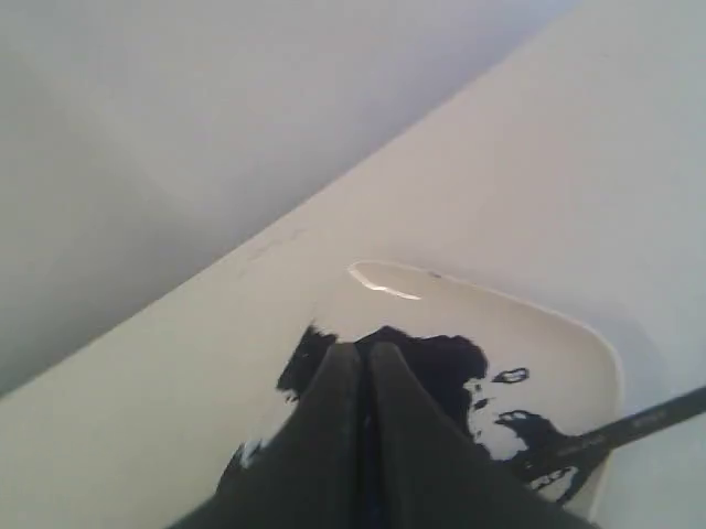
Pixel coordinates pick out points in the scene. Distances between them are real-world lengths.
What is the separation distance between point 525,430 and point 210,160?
418 millimetres

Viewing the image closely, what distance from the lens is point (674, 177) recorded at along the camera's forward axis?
34.8 centimetres

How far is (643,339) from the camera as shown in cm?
31.5

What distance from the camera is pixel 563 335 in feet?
1.081

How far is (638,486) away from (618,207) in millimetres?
170

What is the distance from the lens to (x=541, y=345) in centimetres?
33.9

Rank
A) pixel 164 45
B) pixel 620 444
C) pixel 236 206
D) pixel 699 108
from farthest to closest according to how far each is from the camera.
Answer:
1. pixel 236 206
2. pixel 164 45
3. pixel 699 108
4. pixel 620 444

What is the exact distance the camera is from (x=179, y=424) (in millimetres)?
500

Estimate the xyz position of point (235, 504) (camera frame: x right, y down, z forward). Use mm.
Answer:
(-14, 31, 65)

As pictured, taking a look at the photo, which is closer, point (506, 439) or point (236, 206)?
point (506, 439)

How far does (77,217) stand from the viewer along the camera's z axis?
619mm

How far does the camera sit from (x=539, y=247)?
38.0cm

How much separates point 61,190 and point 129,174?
2.92 inches

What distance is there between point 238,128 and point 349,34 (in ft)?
0.483

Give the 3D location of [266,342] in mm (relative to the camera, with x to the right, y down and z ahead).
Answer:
(-77, 91, 490)

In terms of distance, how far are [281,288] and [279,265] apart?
2.8cm

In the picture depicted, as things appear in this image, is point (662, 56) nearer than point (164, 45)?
Yes

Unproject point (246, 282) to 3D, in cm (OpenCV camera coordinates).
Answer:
(-10.7, 4.2, 54.9)

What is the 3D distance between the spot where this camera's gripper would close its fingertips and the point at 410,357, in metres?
0.276

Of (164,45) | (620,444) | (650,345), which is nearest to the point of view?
(620,444)

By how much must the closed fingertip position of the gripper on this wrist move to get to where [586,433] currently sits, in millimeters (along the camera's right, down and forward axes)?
(127, 72, 180)

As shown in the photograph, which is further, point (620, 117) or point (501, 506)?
point (620, 117)

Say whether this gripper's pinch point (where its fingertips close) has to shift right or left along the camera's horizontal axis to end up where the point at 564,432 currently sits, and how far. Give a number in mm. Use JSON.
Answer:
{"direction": "right", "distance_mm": 118}

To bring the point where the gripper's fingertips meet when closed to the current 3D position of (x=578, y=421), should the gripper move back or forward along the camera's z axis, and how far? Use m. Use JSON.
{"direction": "forward", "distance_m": 0.187}

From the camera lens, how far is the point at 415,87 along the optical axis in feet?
1.838

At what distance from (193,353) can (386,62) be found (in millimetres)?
344

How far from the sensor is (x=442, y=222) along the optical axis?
0.439 m
